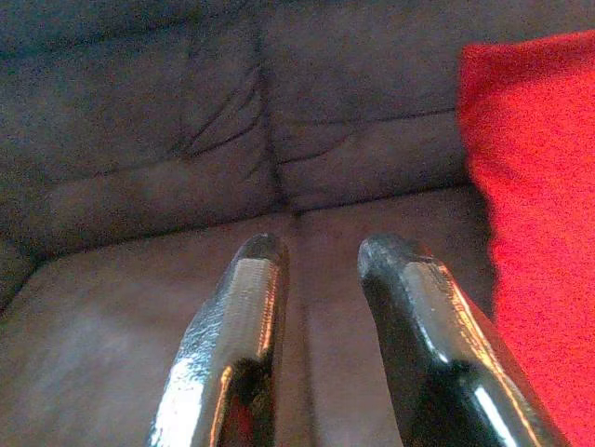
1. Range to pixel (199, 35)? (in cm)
About 53.2cm
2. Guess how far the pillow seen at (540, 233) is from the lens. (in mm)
About 359mm
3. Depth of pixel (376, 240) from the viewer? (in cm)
About 9.3cm
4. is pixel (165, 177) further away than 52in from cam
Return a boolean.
False
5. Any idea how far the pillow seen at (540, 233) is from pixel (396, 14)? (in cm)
About 35.5cm
